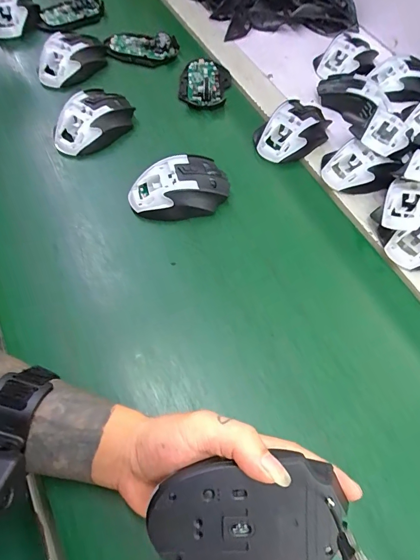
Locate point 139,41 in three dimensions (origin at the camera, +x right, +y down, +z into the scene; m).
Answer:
(-0.109, -0.371, 0.567)

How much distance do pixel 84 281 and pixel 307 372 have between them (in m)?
0.247

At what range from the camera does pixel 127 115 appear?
18.97 inches

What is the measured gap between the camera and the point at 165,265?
398 millimetres

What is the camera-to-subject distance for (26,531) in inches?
10.71

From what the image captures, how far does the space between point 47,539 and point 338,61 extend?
2.278 ft

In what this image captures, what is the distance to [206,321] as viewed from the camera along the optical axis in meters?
0.379

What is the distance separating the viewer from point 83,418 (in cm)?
25.4

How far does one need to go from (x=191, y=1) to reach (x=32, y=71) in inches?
13.60

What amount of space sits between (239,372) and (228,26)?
1.911ft

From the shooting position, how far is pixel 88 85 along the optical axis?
1.641ft

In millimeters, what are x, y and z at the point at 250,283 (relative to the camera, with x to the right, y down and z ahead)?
(43, 4, 391)

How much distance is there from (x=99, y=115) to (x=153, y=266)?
21.6cm

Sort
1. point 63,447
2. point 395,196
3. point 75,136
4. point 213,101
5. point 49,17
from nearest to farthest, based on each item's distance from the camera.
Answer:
point 63,447, point 395,196, point 75,136, point 213,101, point 49,17

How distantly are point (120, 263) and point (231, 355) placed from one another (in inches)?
6.10

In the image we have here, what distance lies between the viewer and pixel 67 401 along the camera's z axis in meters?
0.261

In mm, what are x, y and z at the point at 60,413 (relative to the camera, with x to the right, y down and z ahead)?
(-104, 93, 253)

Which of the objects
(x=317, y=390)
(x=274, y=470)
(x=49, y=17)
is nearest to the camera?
(x=274, y=470)

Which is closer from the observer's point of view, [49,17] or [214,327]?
[214,327]

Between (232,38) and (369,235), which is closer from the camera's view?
(369,235)

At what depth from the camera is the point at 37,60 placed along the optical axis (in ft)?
1.740

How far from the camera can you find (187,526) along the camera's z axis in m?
0.213

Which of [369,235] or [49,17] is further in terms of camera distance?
[49,17]
